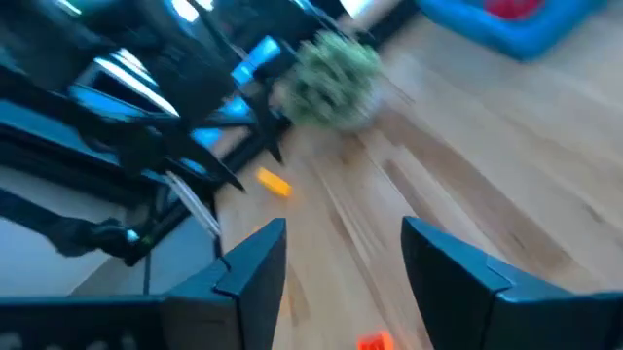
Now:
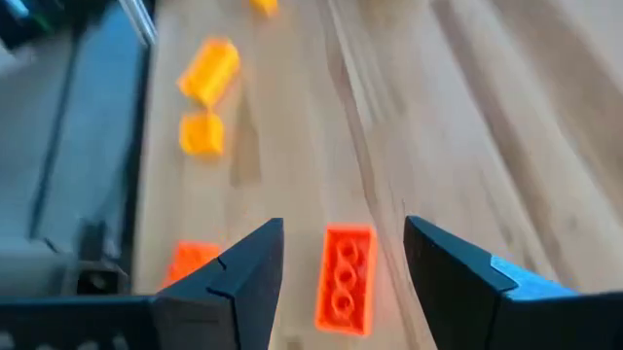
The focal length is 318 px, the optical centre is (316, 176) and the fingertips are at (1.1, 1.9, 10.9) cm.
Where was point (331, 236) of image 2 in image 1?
[362, 348]
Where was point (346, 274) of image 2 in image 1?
out of view
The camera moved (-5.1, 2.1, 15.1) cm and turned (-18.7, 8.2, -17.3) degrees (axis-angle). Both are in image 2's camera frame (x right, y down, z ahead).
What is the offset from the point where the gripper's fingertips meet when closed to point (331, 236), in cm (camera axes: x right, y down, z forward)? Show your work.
In image 1: (362, 348)
Lens distortion: small
Without the rotation = (362, 348) rotated by (18.7, -8.2, 17.3) degrees = (281, 230)
Shift in x = 281 - 331 = -50 px
Pixels from centre = 281 - 316 = -35 px
Depth = (focal length × move right - pixels from centre × move ahead) / shift = (318 × (-5.1) - (-35) × 15.1) / (-50) = (-1621.8 - (-528.5)) / (-50) = -1093.3 / (-50) = 21.9 cm
Right of the camera = (x - centre x) × depth / focal length = (331 - 316) × 21.9 / 318 = 1.0 cm
Down from the camera = (y - centre y) × depth / focal length = (236 - 176) × 21.9 / 318 = 4.1 cm
From the fingertips = (right, down, depth) - fingertips = (1.0, 4.1, 21.9) - (1.1, 1.9, 10.9) = (-0.1, 2.2, 11.0) cm
Is that point where the fingertips would close? no
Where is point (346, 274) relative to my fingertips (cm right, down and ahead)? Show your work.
In image 1: out of view, so can't triangulate
Depth by eye ≈ 20.3 cm
Right of the camera = (x - centre x) × depth / focal length = (346 - 316) × 20.3 / 318 = 1.9 cm
Down from the camera = (y - centre y) × depth / focal length = (274 - 176) × 20.3 / 318 = 6.3 cm
From the fingertips = (right, down, depth) - fingertips = (1.9, 6.3, 20.3) - (1.1, 1.9, 10.9) = (0.8, 4.4, 9.4) cm
Is that point where the fingertips would close? no
